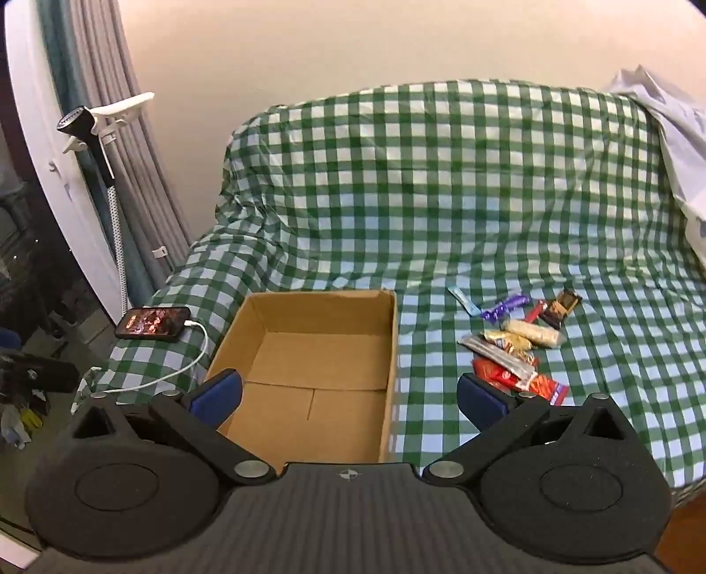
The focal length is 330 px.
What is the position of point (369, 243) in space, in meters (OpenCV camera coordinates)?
(0.047, -0.128, 0.810)

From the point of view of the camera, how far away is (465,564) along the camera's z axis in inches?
1.31

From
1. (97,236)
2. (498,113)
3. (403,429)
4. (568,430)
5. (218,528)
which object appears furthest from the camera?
(97,236)

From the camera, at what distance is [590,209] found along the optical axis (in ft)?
2.12

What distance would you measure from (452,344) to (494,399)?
52.4 cm

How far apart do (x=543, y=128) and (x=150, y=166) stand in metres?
1.18

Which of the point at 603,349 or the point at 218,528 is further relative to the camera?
the point at 603,349

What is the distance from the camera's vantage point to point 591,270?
0.66 m

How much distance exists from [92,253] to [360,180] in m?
0.99

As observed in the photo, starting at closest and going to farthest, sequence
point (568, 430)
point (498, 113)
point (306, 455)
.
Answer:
point (568, 430), point (306, 455), point (498, 113)

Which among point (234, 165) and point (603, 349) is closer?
point (603, 349)

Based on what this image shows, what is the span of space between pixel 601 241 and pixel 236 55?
1.12m

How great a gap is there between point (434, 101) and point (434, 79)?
0.14 m

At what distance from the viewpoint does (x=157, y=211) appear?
3.167ft

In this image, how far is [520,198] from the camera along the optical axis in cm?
68.4

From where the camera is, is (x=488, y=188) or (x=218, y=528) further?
(x=488, y=188)

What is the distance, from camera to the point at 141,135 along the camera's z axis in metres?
0.85

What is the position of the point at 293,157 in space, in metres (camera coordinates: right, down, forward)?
(-0.139, -0.339, 0.759)

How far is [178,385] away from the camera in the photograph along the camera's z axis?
18.37 inches

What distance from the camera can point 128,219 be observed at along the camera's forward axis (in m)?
0.81

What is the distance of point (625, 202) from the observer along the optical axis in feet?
2.01

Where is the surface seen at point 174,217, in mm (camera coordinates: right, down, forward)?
(-637, -282, 1059)

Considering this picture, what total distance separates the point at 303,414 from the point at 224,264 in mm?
367
